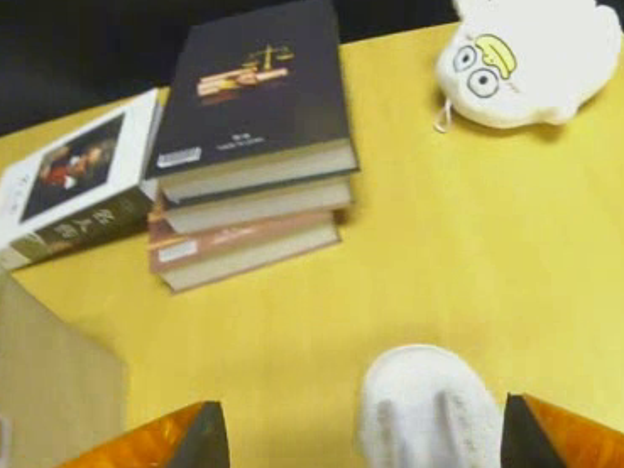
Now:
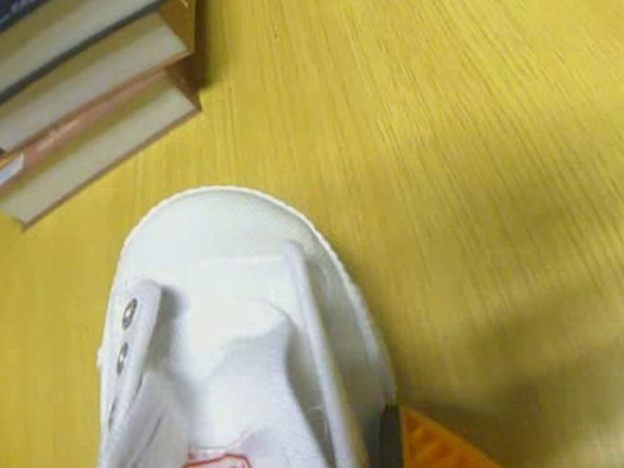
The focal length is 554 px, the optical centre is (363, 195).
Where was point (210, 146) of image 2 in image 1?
[348, 272]
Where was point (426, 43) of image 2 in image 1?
[507, 228]
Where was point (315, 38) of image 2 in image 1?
[429, 205]
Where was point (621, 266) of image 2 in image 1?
[603, 381]
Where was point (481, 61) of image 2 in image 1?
[541, 248]
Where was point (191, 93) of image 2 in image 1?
[336, 227]
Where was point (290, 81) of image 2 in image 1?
[410, 234]
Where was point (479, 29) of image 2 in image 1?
[542, 225]
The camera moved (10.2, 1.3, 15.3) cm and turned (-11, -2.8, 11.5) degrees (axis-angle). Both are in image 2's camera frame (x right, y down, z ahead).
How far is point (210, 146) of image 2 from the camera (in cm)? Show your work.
In image 1: (348, 272)
Lens distortion: too large to triangulate
Depth by eye ≈ 30.9 cm
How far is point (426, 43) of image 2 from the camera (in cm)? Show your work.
In image 1: (507, 228)
Lens distortion: too large to triangulate
Depth by eye ≈ 28.5 cm
